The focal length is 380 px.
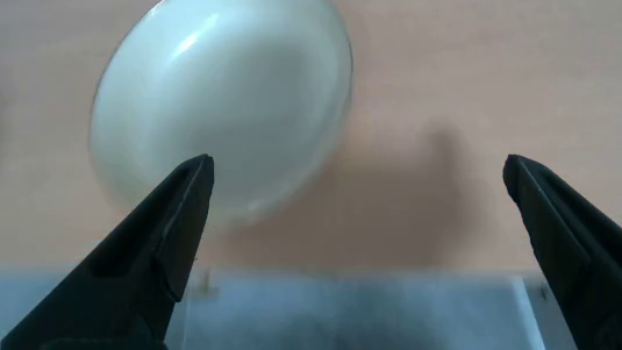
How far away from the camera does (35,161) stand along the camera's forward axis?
0.707 ft

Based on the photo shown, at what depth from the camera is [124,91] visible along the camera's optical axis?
214 mm

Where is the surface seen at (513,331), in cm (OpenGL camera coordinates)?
(41.7, -32.4, -75.8)

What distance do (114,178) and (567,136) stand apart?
0.204 meters

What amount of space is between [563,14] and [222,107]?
16.3 centimetres

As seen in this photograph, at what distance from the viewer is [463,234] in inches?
5.43

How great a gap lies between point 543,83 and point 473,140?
0.126 feet

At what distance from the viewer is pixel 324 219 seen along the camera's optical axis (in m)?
0.157

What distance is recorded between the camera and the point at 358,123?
6.62 inches

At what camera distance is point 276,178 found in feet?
0.554

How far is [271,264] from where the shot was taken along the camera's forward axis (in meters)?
0.155

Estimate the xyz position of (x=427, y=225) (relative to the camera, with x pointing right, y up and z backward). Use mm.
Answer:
(44, -19, -143)

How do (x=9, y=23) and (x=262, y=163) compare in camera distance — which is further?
(x=9, y=23)

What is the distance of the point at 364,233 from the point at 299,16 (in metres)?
0.121

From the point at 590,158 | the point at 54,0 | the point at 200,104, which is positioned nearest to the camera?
the point at 590,158

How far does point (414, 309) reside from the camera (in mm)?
831

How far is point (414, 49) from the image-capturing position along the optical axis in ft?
0.574

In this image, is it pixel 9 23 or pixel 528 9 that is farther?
pixel 9 23

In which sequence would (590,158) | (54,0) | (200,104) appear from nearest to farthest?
(590,158)
(200,104)
(54,0)

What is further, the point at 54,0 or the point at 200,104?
the point at 54,0

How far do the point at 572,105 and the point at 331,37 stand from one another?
0.368 feet

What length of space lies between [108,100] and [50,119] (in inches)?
1.69

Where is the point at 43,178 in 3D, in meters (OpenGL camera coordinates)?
(-0.141, -0.002, -0.209)
